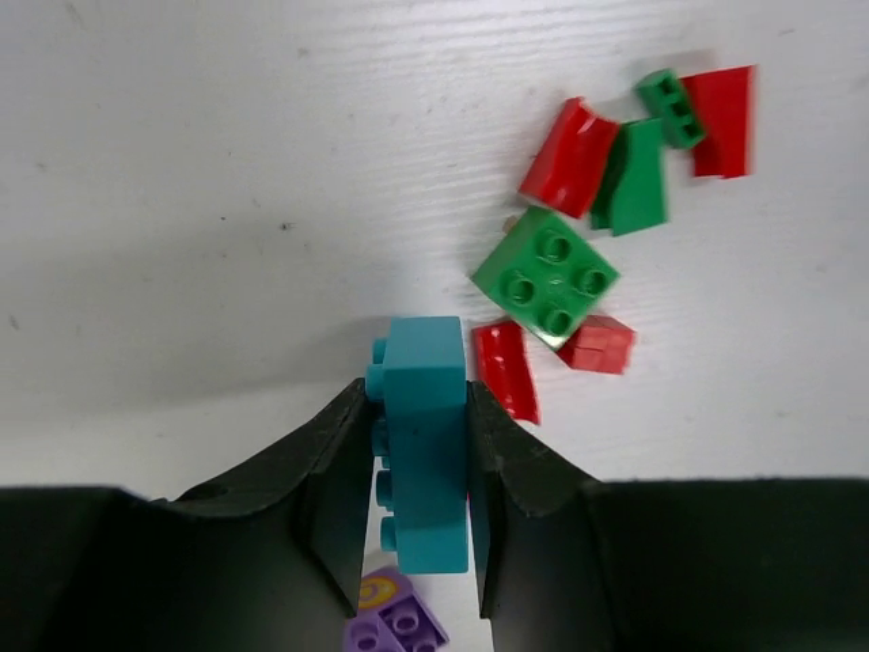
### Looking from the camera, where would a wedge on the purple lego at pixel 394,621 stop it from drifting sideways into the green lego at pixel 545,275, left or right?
right

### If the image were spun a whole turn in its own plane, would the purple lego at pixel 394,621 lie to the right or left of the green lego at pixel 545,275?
left

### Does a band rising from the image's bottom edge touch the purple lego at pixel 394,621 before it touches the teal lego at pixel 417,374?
yes

